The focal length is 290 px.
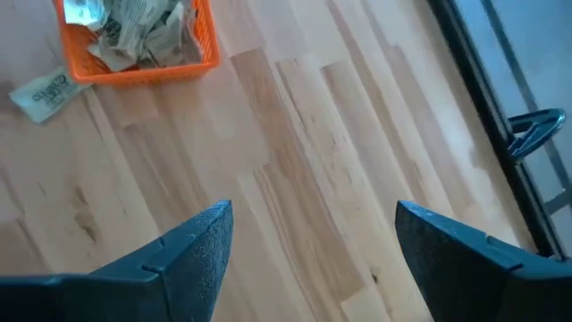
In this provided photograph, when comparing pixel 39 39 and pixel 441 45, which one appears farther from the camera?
pixel 441 45

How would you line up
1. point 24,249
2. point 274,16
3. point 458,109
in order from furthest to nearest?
point 458,109 → point 274,16 → point 24,249

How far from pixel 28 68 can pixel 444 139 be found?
44.9cm

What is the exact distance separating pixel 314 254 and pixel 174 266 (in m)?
0.263

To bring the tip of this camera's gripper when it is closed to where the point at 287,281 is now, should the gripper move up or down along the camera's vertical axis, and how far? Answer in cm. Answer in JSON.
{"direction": "down", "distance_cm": 10.5}

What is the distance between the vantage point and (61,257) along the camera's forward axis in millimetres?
253

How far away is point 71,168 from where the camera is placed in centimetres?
26.1

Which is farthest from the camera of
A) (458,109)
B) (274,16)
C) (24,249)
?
(458,109)

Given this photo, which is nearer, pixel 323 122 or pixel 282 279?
pixel 282 279

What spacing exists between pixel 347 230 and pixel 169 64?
0.814 feet

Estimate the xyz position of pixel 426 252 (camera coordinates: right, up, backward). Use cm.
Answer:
(4.1, -2.7, -8.6)

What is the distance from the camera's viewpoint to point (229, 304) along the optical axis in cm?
28.5

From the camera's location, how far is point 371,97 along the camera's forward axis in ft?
1.135

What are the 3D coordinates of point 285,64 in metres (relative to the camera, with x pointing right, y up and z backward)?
(-0.005, 0.108, -0.323)

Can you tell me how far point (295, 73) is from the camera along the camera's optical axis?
12.78 inches

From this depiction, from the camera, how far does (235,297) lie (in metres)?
0.287

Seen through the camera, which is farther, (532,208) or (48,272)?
(532,208)

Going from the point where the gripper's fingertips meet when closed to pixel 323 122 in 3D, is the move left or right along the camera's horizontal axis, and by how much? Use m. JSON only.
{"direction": "right", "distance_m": 0.027}

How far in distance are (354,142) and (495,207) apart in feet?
0.708

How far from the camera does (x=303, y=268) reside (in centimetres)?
30.6

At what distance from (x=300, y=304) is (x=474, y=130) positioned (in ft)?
1.016

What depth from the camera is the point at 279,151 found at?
0.311m

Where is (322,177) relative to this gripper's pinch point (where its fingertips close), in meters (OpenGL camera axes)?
(0.025, 0.002, -0.212)

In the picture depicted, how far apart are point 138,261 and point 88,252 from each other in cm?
25.2

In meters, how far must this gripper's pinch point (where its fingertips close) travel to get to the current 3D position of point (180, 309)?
0.058

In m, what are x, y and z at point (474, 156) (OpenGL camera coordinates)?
(0.240, 0.008, -0.376)

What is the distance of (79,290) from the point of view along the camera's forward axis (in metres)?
0.039
